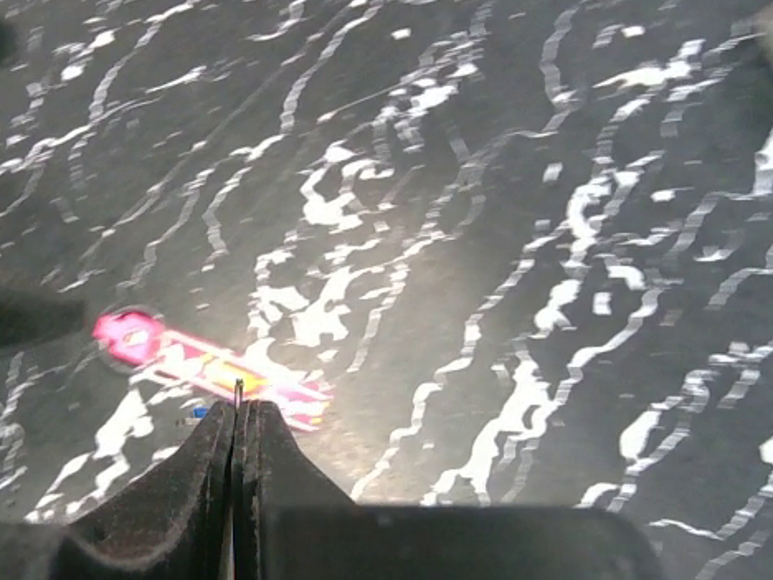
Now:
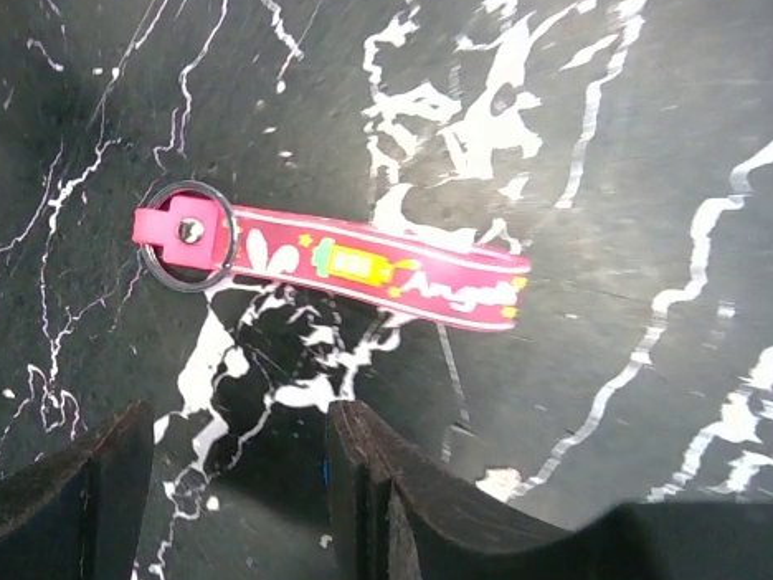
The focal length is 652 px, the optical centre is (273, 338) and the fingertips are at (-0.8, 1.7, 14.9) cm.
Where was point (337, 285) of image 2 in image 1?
[219, 388]
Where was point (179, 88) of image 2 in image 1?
[144, 253]
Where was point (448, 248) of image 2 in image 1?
[288, 379]
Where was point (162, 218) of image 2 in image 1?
[116, 326]
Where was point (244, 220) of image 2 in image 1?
[169, 338]
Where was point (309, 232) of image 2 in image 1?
[209, 353]
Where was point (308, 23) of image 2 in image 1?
[230, 237]
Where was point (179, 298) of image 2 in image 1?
[113, 378]
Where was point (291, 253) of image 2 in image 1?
[195, 363]
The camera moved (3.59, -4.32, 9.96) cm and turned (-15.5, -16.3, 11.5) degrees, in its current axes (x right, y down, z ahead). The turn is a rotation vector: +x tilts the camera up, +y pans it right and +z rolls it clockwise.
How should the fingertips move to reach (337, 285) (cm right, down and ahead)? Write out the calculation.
Same point in image 1: (219, 388)
Lens distortion: small
Without the rotation = (219, 388) rotated by (15.5, 16.3, -11.5) degrees = (400, 200)
Disparity in y = 200 - 285 = -85 px
Pixels from centre = 200 - 338 = -138 px
Depth = (focal length × move down - pixels from centre × move ahead) / disparity = (652 × (-4.32) - (-138) × 9.96) / (-85) = (-2816.64 - (-1374.48)) / (-85) = -1442.16 / (-85) = 17.0 cm
Right of the camera = (x - centre x) × depth / focal length = (337 - 273) × 17.0 / 652 = 1.7 cm
Down from the camera = (y - centre y) × depth / focal length = (285 - 338) × 17.0 / 652 = -1.4 cm
Offset = (right, down, depth) - fingertips = (1.7, -1.4, 17.0) - (-0.8, 1.7, 14.9) = (2.5, -3.1, 2.1) cm
Would closing now pinch that exact spot? no
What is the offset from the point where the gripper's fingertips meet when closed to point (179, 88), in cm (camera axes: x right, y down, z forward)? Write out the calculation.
Same point in image 1: (144, 253)
Lens distortion: small
Without the rotation = (144, 253) rotated by (15.5, 16.3, -11.5) degrees = (295, 77)
Disparity in x = 295 - 179 = 116 px
Pixels from centre = 295 - 273 = 22 px
Depth = (focal length × move right - pixels from centre × move ahead) / disparity = (652 × 3.59 - 22 × 9.96) / 116 = (2340.68 - 219.12) / 116 = 2121.56 / 116 = 18.3 cm
Right of the camera = (x - centre x) × depth / focal length = (179 - 273) × 18.3 / 652 = -2.6 cm
Down from the camera = (y - centre y) × depth / focal length = (88 - 338) × 18.3 / 652 = -7.0 cm
Offset = (right, down, depth) - fingertips = (-2.6, -7.0, 18.3) - (-0.8, 1.7, 14.9) = (-1.8, -8.7, 3.4) cm
Would closing now pinch that exact spot? no
